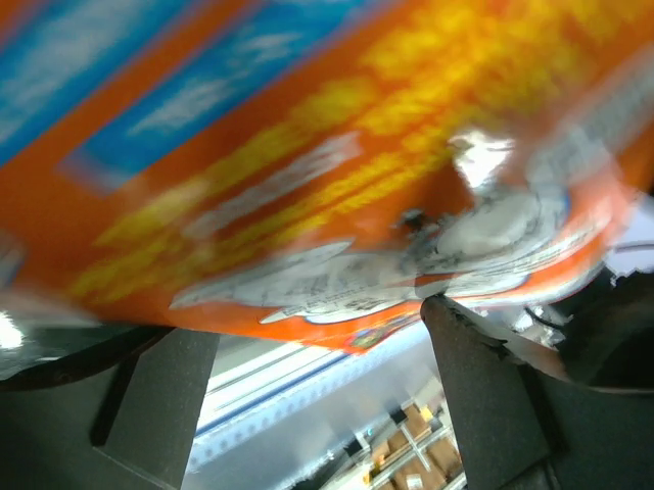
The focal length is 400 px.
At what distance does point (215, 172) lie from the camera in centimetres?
7.3

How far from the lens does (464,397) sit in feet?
0.356

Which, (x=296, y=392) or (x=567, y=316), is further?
(x=567, y=316)

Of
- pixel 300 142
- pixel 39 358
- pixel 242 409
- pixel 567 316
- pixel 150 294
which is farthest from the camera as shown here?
pixel 567 316

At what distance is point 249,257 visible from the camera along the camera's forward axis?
9.5cm

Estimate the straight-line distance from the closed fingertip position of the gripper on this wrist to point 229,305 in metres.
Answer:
0.046

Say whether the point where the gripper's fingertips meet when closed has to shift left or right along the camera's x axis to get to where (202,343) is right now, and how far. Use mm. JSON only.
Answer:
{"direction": "left", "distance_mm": 38}

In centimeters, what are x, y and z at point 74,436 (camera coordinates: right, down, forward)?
(-4.0, 3.0, 6.2)

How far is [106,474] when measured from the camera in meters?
0.075

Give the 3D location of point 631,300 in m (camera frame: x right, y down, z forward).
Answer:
(0.262, 0.045, 0.341)

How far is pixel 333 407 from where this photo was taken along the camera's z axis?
1.321 ft

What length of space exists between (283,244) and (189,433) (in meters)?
0.066

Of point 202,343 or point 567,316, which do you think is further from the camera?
point 567,316

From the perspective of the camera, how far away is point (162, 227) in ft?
0.259

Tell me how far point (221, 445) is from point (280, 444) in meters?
0.127

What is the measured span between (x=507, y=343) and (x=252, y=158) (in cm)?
7.1

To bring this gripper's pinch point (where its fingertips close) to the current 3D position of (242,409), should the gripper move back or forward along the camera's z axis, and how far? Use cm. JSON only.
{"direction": "forward", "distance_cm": 10.5}

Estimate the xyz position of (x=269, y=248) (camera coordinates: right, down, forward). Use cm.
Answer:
(-1.4, 0.0, 9.4)

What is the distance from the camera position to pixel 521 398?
0.077 metres

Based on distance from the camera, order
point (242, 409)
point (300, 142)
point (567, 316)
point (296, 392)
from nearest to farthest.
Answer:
point (300, 142)
point (242, 409)
point (296, 392)
point (567, 316)

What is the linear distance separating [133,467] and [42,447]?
0.093ft

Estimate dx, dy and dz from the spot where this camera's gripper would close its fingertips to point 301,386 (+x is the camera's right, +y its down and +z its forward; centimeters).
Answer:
(-1.7, 8.0, 13.9)

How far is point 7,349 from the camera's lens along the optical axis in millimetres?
106

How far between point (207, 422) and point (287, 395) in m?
0.065

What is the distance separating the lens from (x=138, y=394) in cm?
8.3

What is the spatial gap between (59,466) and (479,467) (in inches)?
3.55

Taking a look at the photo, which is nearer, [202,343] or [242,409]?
[202,343]
